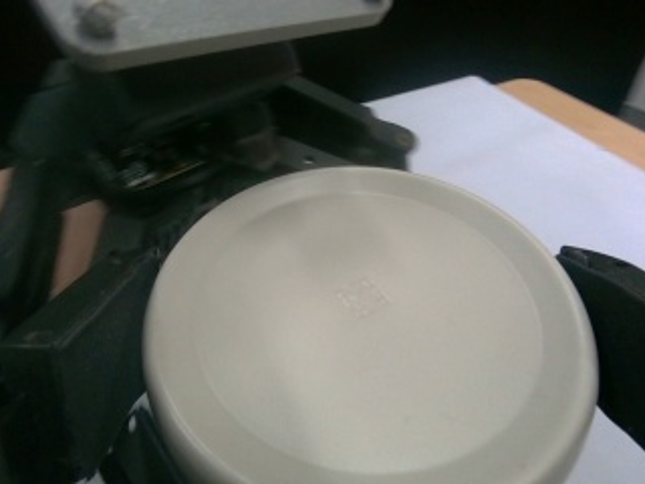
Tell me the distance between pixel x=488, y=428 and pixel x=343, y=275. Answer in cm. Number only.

3.4

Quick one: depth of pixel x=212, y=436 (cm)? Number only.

6.1

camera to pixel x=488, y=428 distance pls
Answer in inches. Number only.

2.5

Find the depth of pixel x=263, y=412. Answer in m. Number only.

0.065

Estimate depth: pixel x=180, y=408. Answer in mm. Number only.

64

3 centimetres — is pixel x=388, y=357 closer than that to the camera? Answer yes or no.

no

